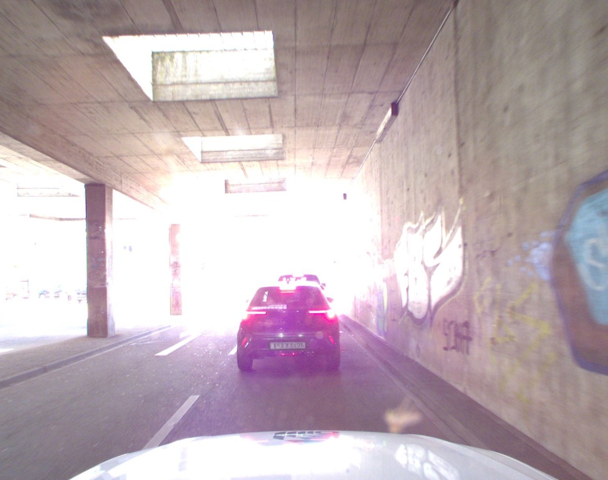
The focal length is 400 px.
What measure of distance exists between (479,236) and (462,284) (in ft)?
2.35

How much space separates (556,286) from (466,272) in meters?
1.65

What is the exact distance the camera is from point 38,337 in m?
11.9

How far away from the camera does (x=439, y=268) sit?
578 cm

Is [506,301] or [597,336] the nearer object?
[597,336]

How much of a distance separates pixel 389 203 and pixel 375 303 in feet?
9.35

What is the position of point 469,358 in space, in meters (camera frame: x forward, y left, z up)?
(4.73, -2.00, -1.42)

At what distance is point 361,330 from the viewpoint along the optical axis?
36.2 feet

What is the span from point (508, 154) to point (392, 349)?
5.07 m

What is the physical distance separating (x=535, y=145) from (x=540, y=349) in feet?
5.62

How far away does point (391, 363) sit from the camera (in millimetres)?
6838

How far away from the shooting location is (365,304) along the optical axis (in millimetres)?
11930

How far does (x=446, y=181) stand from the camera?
18.1 ft

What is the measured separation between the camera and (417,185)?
6.88 metres

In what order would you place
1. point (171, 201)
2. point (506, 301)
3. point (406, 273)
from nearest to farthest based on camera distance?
point (506, 301) < point (406, 273) < point (171, 201)

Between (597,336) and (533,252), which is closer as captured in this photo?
(597,336)

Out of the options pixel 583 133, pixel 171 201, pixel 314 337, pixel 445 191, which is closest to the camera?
pixel 583 133

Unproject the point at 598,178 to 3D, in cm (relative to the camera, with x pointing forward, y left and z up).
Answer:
(278, -200, 39)

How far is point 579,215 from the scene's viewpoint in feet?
9.71

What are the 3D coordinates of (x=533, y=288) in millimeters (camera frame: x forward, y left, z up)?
(3490, -2008, -427)

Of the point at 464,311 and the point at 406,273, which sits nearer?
the point at 464,311

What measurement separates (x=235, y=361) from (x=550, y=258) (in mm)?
5655

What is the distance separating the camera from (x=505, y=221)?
3981mm
